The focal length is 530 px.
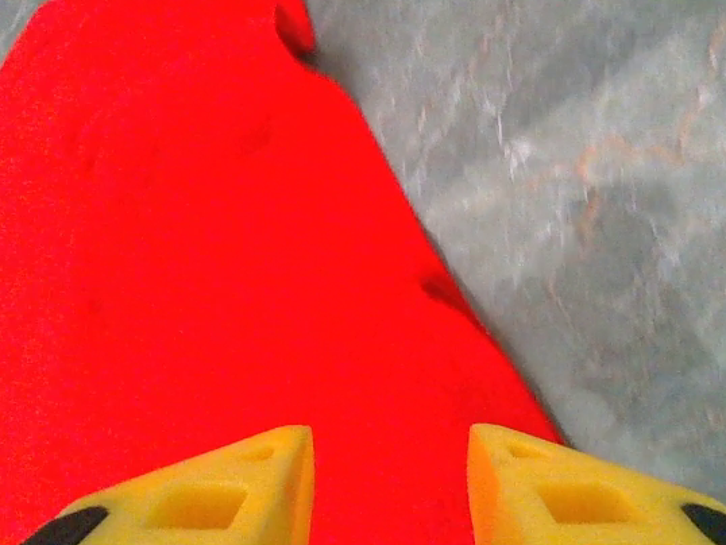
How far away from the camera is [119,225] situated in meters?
0.23

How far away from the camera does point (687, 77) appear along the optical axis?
14.2 cm

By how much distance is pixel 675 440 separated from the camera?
0.502 feet

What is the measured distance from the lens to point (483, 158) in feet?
0.56

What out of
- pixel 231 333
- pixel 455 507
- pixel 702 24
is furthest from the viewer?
pixel 231 333

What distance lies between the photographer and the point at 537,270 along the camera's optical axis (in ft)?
0.54

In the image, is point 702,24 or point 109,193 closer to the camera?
point 702,24

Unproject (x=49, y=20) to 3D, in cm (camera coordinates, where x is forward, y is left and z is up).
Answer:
(24.0, 14.3, 11.4)

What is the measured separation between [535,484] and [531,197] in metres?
0.11

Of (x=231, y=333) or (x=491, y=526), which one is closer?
(x=491, y=526)

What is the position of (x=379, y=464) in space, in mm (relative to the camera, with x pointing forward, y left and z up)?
(193, -6, -69)

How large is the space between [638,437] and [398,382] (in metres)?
0.08

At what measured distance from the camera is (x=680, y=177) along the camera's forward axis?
0.15 m

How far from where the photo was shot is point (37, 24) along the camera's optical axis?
24.4 centimetres

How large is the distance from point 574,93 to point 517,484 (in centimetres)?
12.8

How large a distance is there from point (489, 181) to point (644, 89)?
5.2 cm

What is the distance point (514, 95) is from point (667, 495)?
0.13 metres

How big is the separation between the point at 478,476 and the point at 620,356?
0.10 metres

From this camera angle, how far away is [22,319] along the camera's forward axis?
0.873ft

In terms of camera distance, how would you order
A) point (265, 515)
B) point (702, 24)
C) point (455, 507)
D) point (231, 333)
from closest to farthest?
point (265, 515) → point (702, 24) → point (455, 507) → point (231, 333)

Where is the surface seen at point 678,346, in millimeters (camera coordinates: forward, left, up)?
(150, -92, -22)

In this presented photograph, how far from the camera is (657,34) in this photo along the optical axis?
0.474 ft

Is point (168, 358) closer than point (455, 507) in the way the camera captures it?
No
